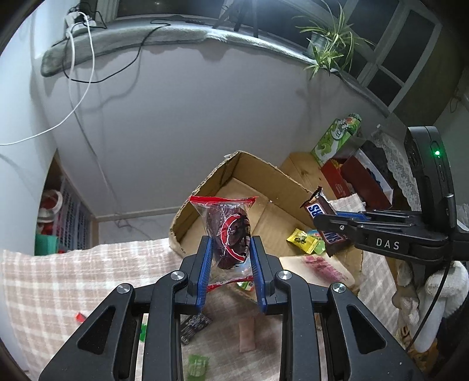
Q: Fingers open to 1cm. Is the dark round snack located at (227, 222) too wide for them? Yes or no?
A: Yes.
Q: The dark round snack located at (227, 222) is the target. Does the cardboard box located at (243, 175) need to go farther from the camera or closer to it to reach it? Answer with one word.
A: Closer.
